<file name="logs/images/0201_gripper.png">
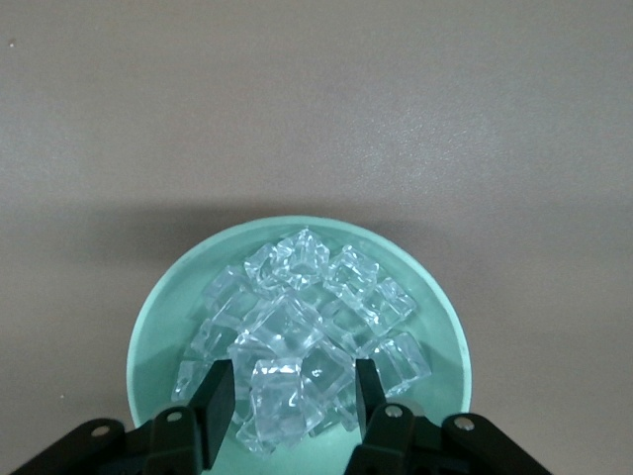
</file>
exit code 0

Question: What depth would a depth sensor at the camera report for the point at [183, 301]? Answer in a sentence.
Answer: Judging by eye, the point at [183, 301] is 16 centimetres from the camera.

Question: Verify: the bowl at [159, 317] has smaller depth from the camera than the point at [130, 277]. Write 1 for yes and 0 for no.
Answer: 1

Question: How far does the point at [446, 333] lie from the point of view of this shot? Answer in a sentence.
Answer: The range from the camera to the point at [446, 333] is 15 centimetres.

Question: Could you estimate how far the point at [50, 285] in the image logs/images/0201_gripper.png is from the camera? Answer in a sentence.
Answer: Seen from the camera, the point at [50, 285] in the image logs/images/0201_gripper.png lies at a depth of 20 centimetres.

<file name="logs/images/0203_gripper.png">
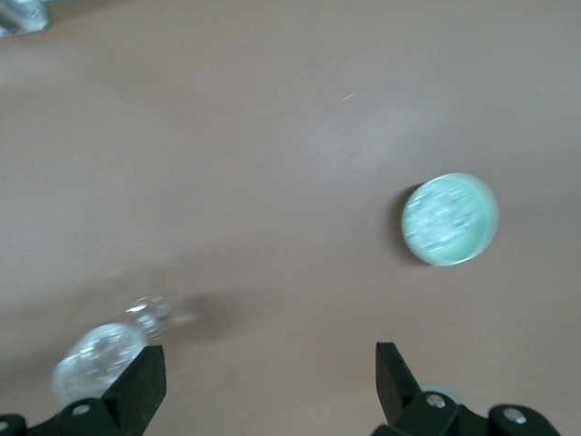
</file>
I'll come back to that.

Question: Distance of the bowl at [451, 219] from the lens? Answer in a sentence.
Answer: The z-distance from the camera to the bowl at [451, 219] is 55 centimetres.

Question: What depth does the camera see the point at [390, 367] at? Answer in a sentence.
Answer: Judging by eye, the point at [390, 367] is 12 centimetres from the camera.

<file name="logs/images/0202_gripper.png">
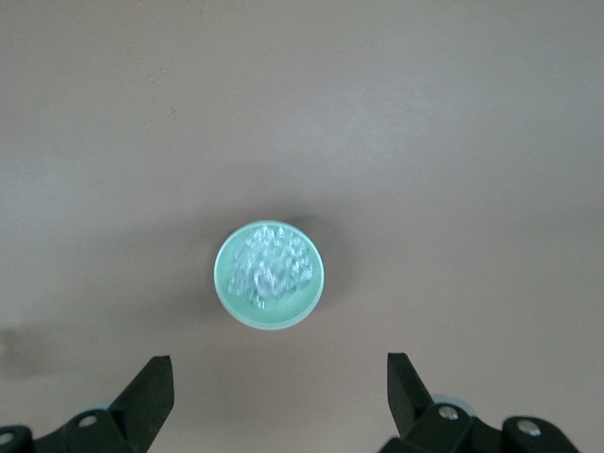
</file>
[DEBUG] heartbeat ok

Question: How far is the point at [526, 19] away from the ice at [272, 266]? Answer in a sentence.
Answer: The distance of the point at [526, 19] from the ice at [272, 266] is about 44 centimetres.

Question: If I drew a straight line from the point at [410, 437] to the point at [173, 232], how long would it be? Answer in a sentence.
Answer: Taking depth into account, the point at [410, 437] and the point at [173, 232] are 45 centimetres apart.

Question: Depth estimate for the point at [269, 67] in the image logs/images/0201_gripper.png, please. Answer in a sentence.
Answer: The camera's distance to the point at [269, 67] in the image logs/images/0201_gripper.png comes out to 19 centimetres.

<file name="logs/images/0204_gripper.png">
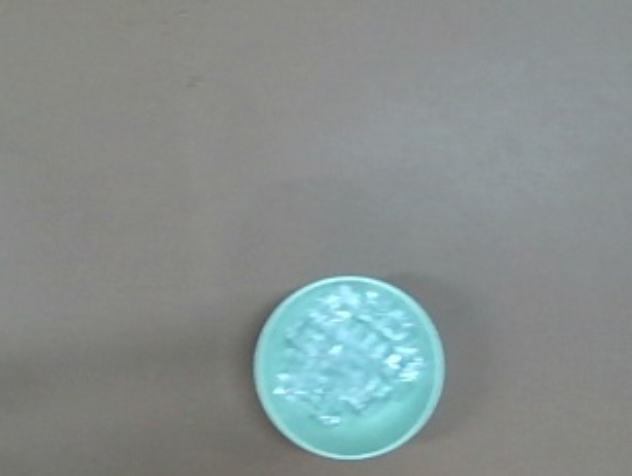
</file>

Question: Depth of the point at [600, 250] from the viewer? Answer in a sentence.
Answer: The camera sees the point at [600, 250] at a depth of 61 centimetres.

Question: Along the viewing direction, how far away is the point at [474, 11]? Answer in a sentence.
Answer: Looking through the camera, the point at [474, 11] is about 61 centimetres away.

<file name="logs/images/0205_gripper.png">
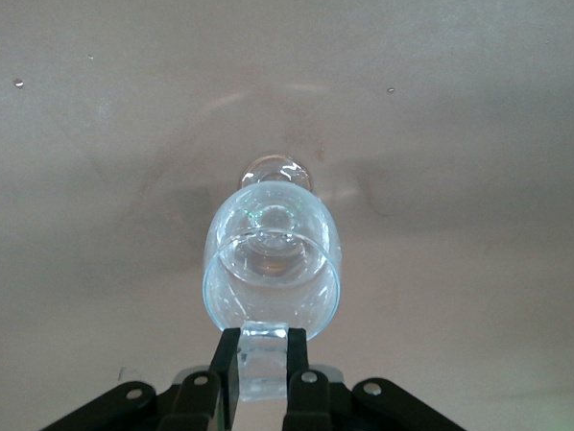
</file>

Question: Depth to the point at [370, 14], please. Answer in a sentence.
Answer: Seen from the camera, the point at [370, 14] lies at a depth of 31 centimetres.

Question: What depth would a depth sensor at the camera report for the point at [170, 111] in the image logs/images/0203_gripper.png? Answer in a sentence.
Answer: Looking through the camera, the point at [170, 111] in the image logs/images/0203_gripper.png is about 55 centimetres away.

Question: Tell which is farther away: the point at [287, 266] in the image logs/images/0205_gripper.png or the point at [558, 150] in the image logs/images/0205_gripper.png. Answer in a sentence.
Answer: When the point at [287, 266] in the image logs/images/0205_gripper.png and the point at [558, 150] in the image logs/images/0205_gripper.png are compared by camera distance, the farther is the point at [558, 150] in the image logs/images/0205_gripper.png.

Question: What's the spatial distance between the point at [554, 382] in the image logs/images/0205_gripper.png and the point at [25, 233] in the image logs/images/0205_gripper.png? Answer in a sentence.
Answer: Measured point to point, the point at [554, 382] in the image logs/images/0205_gripper.png and the point at [25, 233] in the image logs/images/0205_gripper.png are 61 centimetres apart.

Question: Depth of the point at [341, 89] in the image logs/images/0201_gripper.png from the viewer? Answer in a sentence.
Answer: The estimated depth of the point at [341, 89] in the image logs/images/0201_gripper.png from the camera is 19 centimetres.

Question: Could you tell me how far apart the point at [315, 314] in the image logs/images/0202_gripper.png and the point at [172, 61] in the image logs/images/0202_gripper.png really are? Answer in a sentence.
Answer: The point at [315, 314] in the image logs/images/0202_gripper.png and the point at [172, 61] in the image logs/images/0202_gripper.png are 38 centimetres apart.

